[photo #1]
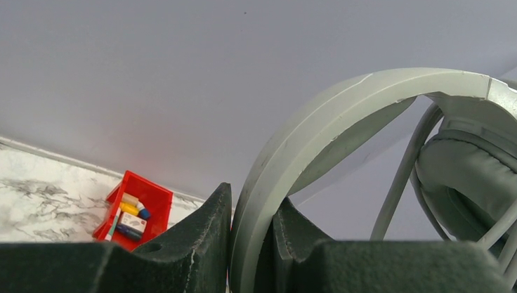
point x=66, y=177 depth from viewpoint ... 64.8 centimeters
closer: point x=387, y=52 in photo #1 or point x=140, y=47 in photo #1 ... Point x=140, y=47 in photo #1
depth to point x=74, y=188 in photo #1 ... 64.4 centimeters
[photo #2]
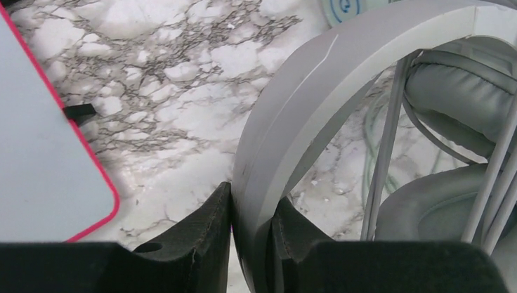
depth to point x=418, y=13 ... 9.7 centimeters
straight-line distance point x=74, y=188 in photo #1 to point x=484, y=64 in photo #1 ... 96.5 centimeters
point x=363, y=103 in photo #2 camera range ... 40.2 centimeters
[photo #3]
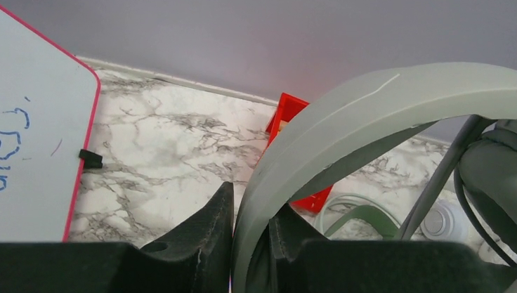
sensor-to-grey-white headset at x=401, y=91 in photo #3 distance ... 9.3 centimeters
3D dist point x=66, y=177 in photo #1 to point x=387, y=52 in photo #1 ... 72.0 centimeters
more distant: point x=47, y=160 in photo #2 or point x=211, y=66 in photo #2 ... Point x=211, y=66 in photo #2
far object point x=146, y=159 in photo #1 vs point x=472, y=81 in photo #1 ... Point x=146, y=159 in photo #1
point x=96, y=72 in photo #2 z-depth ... 35.9 centimeters
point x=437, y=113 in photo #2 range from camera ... 14.7 centimeters
